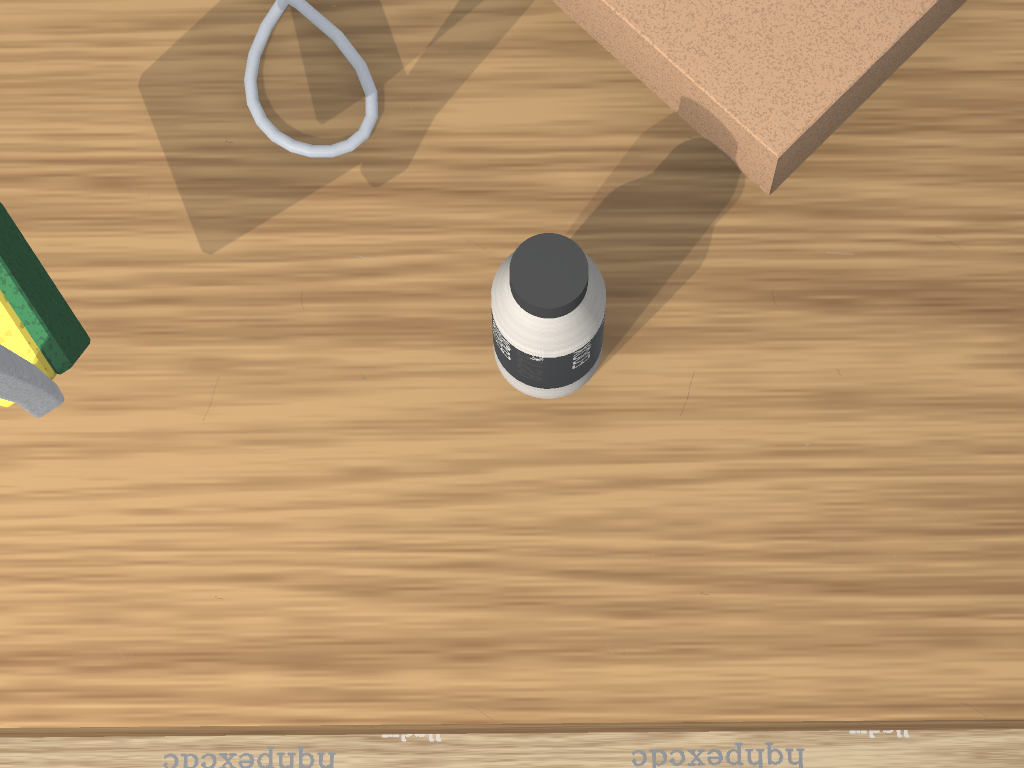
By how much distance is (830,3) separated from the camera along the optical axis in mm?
1119

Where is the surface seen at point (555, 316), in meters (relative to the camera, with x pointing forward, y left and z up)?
(1.039, -0.016, 0.026)

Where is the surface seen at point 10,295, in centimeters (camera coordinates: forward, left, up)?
(89.3, 16.4, 2.9)

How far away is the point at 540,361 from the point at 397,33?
0.592 ft

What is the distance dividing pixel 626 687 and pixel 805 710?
7.2cm

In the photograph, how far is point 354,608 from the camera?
1100 millimetres

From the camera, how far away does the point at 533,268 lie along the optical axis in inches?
40.65

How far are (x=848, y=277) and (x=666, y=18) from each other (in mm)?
131

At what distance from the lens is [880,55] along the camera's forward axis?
3.653 ft

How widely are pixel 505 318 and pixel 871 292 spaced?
172mm

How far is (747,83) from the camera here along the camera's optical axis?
43.71 inches

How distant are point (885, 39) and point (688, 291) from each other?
0.130 meters

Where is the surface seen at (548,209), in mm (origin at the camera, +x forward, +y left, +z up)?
(1145, -15, 73)

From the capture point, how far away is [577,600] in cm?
110.0

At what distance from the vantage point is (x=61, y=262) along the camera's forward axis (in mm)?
1141

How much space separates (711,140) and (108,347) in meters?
0.266

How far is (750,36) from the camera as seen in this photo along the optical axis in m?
1.116

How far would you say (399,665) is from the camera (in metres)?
1.094
